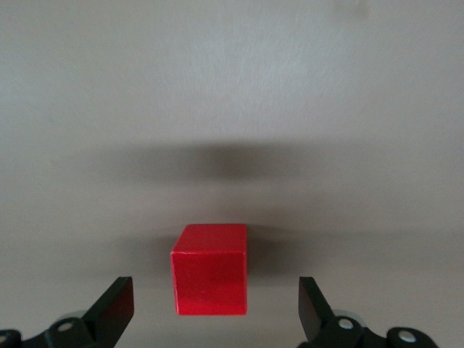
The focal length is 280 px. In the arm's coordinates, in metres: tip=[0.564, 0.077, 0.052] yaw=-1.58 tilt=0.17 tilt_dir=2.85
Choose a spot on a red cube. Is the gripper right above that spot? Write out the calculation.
Red cube: pixel (209, 270)
Spot straight below the gripper: (218, 272)
Error right in the image ≈ -0.005 m
Error up in the image ≈ 0.002 m
Image right, in the arm's axes = (cos(yaw), sin(yaw)) = (cos(-1.58), sin(-1.58)) = (-0.009, -1.000)
Image up, in the arm's axes = (-sin(yaw), cos(yaw)) = (1.000, -0.009)
Move = error right · image right + error up · image up = -0.005 · (-0.009, -1.000) + 0.002 · (1.000, -0.009) = (0.002, 0.005) m
Target = tip + move = (0.564, 0.077) + (0.002, 0.005) = (0.566, 0.082) m
Distance to move = √(0.002² + 0.005²) = 0.005 m
Lined up (within 0.02 m)? 0.005 < 0.02, so yes
